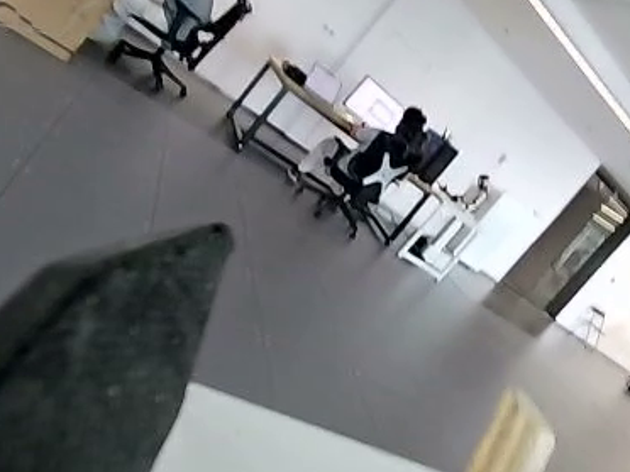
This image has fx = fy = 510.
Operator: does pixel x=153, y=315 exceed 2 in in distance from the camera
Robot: Yes
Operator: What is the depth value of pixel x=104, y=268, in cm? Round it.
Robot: 7 cm
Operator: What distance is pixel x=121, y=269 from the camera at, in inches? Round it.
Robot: 3 in
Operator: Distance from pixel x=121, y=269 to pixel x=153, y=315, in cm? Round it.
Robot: 1 cm
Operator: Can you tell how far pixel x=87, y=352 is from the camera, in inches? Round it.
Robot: 3 in
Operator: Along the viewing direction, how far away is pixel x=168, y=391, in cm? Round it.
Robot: 9 cm
